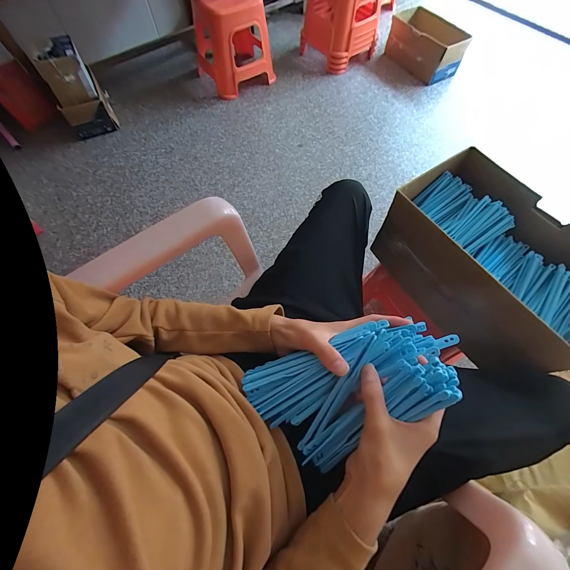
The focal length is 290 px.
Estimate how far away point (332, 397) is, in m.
0.254
